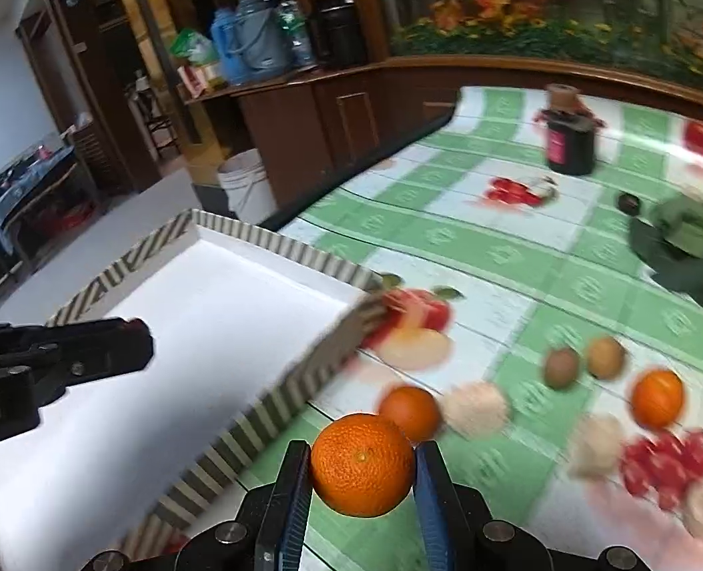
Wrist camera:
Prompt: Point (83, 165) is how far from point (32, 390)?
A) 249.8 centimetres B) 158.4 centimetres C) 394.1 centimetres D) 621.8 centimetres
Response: C

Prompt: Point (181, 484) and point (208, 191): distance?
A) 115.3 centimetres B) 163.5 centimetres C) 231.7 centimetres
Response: C

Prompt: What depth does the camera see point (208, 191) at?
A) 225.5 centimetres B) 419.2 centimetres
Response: A

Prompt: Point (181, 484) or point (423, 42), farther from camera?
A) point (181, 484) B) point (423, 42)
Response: B

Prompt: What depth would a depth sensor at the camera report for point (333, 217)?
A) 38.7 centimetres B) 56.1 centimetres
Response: A

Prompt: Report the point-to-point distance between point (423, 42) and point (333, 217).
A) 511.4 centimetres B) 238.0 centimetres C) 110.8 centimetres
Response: C

